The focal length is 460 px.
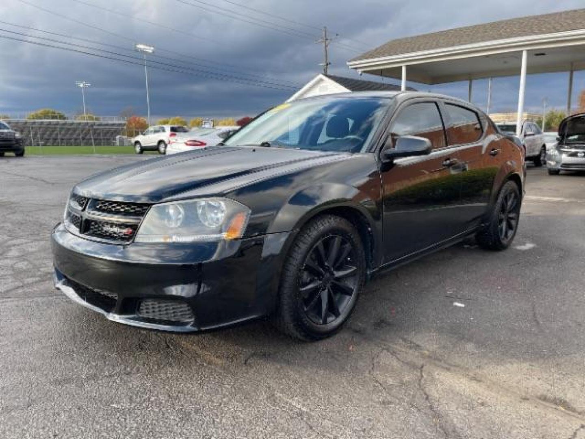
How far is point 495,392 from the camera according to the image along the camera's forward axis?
232 cm

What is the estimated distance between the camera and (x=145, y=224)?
2.37 m

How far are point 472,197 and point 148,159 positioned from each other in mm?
2860

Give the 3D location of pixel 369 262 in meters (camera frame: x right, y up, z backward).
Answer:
(0.52, -0.29, -3.13)

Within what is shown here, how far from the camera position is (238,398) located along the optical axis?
7.39 feet

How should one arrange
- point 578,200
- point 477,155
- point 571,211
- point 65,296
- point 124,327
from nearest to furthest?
point 124,327, point 65,296, point 477,155, point 571,211, point 578,200

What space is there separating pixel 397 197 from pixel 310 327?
1.16 m

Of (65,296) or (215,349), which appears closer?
(215,349)

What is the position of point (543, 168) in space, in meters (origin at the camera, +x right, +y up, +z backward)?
(9.24, 1.86, -16.86)

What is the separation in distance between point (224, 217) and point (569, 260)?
3.91 metres

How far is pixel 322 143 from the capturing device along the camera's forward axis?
3.38 meters

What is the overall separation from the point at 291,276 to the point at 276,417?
749 millimetres

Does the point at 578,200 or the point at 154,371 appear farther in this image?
the point at 578,200

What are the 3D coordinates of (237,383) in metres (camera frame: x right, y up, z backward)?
(-0.29, -0.85, -2.39)

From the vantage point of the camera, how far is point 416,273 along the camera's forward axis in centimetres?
423

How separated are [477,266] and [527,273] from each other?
43cm

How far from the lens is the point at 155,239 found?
2.31 meters

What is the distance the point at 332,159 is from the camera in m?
2.96

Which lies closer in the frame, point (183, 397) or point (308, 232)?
point (183, 397)

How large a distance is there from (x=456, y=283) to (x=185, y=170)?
2.51 m

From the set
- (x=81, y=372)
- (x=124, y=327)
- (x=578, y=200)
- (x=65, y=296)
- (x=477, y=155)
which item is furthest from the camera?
(x=578, y=200)

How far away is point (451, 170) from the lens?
3.87 meters

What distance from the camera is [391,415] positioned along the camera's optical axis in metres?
2.13
